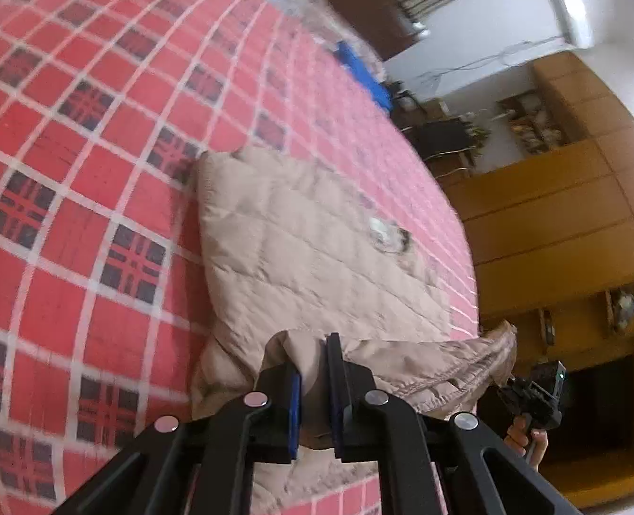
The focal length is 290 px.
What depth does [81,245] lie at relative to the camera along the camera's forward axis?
138 mm

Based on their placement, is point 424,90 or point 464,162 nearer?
point 464,162

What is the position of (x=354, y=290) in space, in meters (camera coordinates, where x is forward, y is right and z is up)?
(0.280, 0.037, -0.032)

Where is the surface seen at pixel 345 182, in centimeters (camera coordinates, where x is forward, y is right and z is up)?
(37.0, 3.7, 9.7)

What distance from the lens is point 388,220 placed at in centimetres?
44.8

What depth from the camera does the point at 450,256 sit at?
0.705 m

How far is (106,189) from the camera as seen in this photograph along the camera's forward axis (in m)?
0.158

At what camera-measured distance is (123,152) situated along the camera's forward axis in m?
0.171

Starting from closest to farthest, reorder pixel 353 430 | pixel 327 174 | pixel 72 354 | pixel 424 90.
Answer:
pixel 353 430 → pixel 72 354 → pixel 327 174 → pixel 424 90

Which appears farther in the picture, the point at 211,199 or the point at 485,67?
the point at 485,67

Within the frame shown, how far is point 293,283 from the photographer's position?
222mm

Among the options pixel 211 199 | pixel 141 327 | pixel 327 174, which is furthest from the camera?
pixel 327 174

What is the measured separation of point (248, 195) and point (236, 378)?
0.137 meters

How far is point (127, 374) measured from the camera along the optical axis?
5.57 inches

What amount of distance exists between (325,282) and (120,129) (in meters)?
0.213

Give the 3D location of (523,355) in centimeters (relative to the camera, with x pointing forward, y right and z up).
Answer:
(149.9, 137.1, -63.7)

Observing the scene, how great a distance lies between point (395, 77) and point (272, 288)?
118.21 inches

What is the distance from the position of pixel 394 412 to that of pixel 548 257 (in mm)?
1908

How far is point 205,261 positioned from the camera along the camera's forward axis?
0.619 ft

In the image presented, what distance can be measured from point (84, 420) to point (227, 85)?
32.2 cm

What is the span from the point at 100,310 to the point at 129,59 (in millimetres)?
220

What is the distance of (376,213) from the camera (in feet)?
1.387

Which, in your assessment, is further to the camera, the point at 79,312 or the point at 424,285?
the point at 424,285
